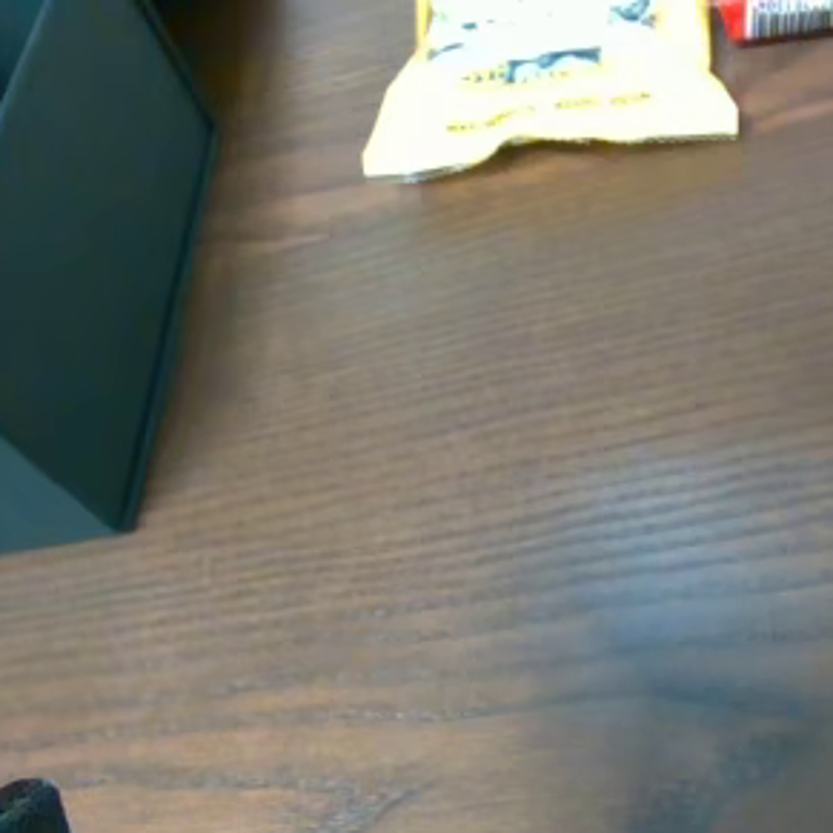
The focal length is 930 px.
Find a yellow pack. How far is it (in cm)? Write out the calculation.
Pixel: (533, 70)
Endpoints: (390, 90), (725, 90)
Span in the image = 725 - 390 = 335 px
True span ≈ 10.1 cm
Distance from the camera = focal length * true span / span in the image = 930 * 10.1 / 335 = 28.0 cm
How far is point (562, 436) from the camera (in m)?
0.235
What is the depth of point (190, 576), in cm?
24.2
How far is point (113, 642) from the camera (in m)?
0.237
